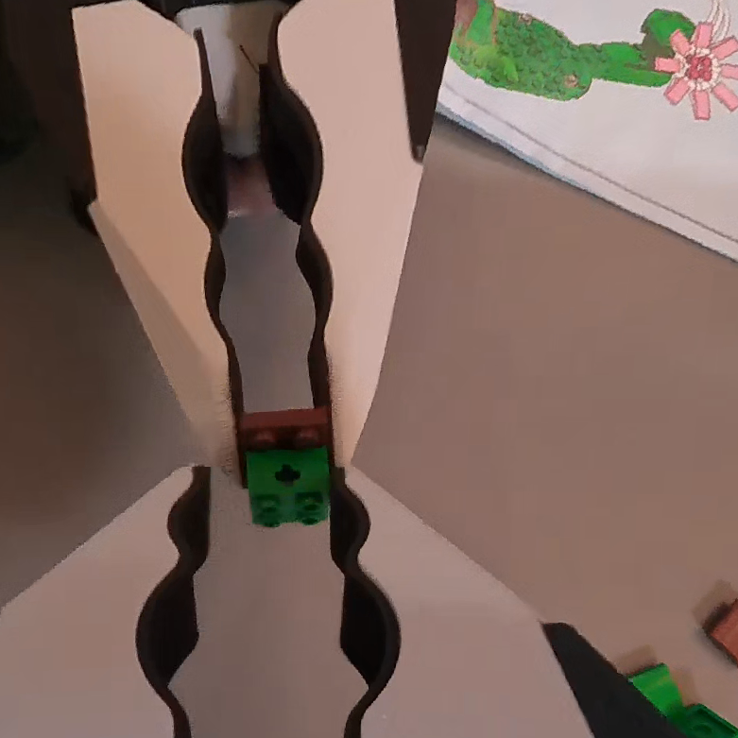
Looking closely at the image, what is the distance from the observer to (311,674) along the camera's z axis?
0.22 metres

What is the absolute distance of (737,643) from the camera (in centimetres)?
24.5

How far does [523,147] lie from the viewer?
1.013ft

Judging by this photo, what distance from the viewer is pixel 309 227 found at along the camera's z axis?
16.0 centimetres

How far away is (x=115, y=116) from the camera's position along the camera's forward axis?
0.16 metres

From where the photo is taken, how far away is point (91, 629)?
86 mm

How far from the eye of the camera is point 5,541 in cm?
22.1

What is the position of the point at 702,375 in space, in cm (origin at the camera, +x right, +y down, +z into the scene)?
(11.4, 0.7, 28.9)

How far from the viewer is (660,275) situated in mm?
303

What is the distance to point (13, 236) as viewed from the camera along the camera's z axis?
0.26m
